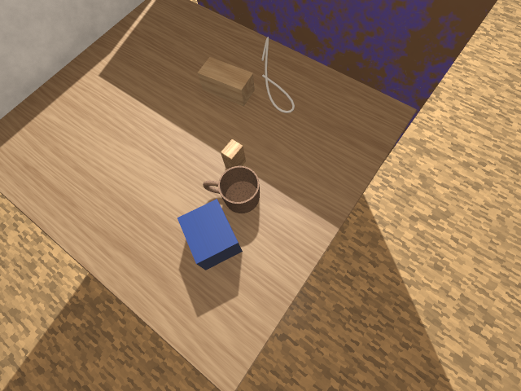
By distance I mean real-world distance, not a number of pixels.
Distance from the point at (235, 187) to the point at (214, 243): 14.1 cm
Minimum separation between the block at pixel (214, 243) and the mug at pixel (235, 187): 0.9 cm
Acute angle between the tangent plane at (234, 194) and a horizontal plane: 0°
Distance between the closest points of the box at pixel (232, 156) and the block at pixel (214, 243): 8.2 cm
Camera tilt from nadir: 22°
